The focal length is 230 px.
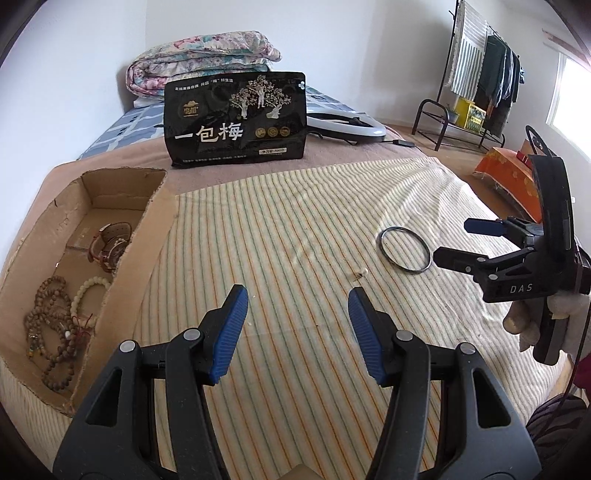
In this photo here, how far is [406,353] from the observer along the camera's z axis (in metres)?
0.060

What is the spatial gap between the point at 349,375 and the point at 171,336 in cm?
14.6

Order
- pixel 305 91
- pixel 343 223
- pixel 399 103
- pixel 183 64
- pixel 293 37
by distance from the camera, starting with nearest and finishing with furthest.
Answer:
pixel 343 223, pixel 305 91, pixel 183 64, pixel 293 37, pixel 399 103

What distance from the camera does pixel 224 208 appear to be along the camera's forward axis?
0.880 feet

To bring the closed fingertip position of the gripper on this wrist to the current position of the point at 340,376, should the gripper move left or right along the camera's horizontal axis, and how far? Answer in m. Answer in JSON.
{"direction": "right", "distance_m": 0.034}

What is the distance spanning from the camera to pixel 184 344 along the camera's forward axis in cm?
6.5

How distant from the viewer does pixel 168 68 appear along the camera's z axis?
70.1 centimetres

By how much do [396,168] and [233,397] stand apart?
1.430ft

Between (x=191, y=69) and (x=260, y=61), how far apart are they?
1.065 feet

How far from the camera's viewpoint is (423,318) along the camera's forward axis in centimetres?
18.6

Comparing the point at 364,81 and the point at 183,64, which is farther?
the point at 364,81

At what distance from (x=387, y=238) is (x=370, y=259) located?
0.144 feet

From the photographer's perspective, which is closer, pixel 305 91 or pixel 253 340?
pixel 253 340

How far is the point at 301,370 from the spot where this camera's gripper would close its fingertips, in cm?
7.2

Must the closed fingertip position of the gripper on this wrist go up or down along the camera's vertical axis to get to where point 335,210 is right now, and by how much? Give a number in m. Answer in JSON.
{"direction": "up", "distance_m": 0.064}

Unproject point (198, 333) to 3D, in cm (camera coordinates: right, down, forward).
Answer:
(-3.6, 3.7, 7.2)

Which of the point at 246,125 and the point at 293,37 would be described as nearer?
the point at 246,125

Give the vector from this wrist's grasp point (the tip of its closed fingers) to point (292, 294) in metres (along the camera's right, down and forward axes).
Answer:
(-0.003, 0.020, 0.066)

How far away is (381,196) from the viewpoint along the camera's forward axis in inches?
12.39

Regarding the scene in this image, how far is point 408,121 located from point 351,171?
2090 millimetres

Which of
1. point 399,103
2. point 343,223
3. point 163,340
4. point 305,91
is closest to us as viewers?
point 163,340

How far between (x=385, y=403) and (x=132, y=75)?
125.4cm

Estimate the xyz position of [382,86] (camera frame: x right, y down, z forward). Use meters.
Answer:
(0.745, -1.261, 1.556)

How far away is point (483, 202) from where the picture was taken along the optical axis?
41.96 inches

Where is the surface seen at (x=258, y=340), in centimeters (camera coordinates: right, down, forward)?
(-2.9, 8.4, 16.3)

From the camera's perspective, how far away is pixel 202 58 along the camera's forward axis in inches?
29.40

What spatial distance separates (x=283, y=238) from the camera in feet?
0.800
